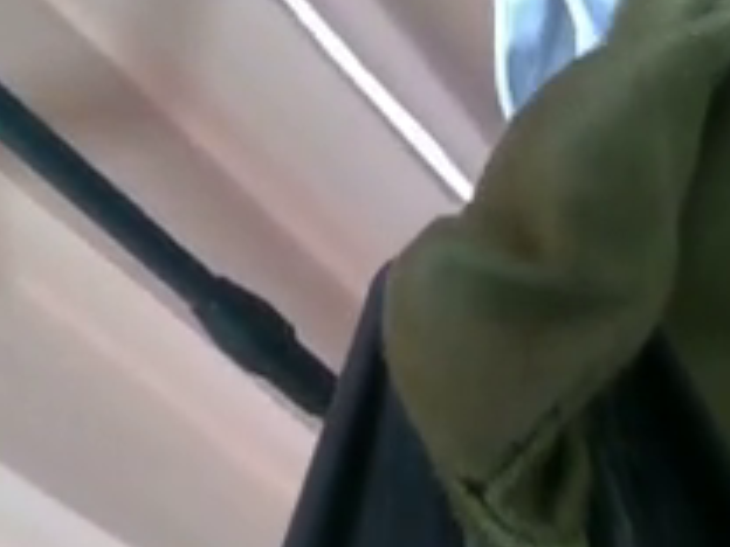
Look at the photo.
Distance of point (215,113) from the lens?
78.5 cm
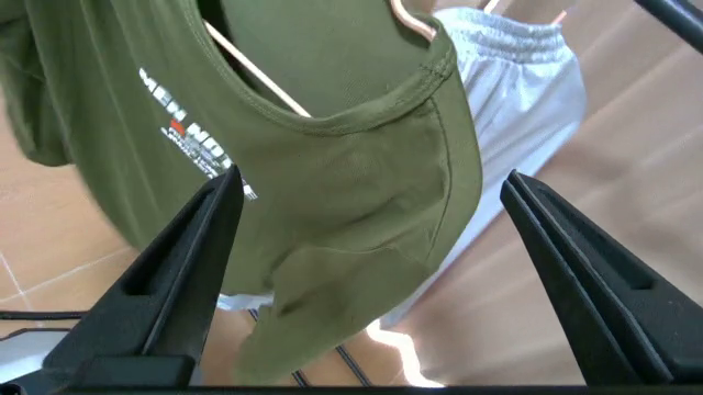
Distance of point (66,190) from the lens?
107.0 cm
